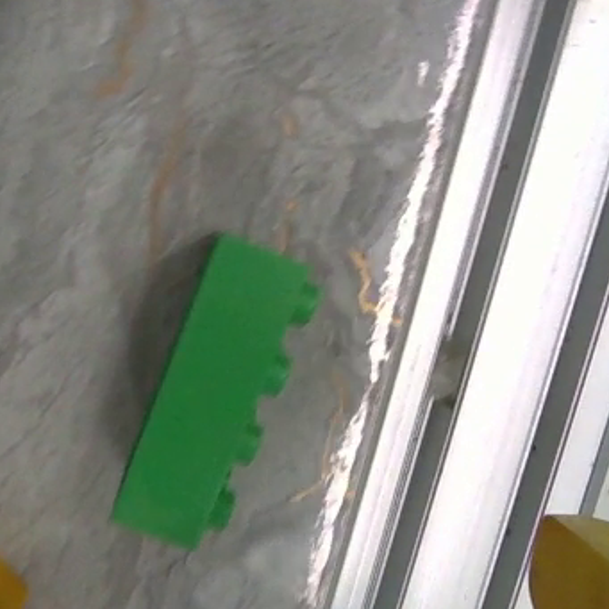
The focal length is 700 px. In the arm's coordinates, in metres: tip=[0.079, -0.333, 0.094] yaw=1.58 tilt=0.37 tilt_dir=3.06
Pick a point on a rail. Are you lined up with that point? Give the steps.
Rail: at (533, 311)
Going straight down, the gripper lands at: (238, 449)
Error right in the picture ≈ 0.073 m
Error up in the picture ≈ 0.024 m
Picture right, in the arm's axes = (cos(yaw), sin(yaw)) = (cos(1.58), sin(1.58)) = (-0.009, 1.000)
Picture up, in the arm's axes = (-sin(yaw), cos(yaw)) = (-1.000, -0.009)
Move = error right × picture right + error up × picture up = 0.073 × (-0.009, 1.000) + 0.024 × (-1.000, -0.009) = (-0.025, 0.073) m
New position = tip + move = (0.079, -0.333) + (-0.025, 0.073) = (0.054, -0.260) m
Length of the move = √((-0.025)² + 0.073²) = 0.077 m
Lined up (within 0.02 m)? 0.077 ≥ 0.02, so no
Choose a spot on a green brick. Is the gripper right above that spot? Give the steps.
Green brick: at (215, 388)
Going straight down, the gripper lands at: (238, 449)
Error right in the picture ≈ -0.005 m
Error up in the picture ≈ 0.013 m
Picture right, in the arm's axes = (cos(yaw), sin(yaw)) = (cos(1.58), sin(1.58)) = (-0.009, 1.000)
Picture up, in the arm's axes = (-sin(yaw), cos(yaw)) = (-1.000, -0.009)
Move = error right × picture right + error up × picture up = -0.005 × (-0.009, 1.000) + 0.013 × (-1.000, -0.009) = (-0.013, -0.005) m
New position = tip + move = (0.079, -0.333) + (-0.013, -0.005) = (0.066, -0.338) m
Length of the move = √((-0.013)² + (-0.005)²) = 0.014 m
Lined up (within 0.02 m)? 0.014 < 0.02, so yes
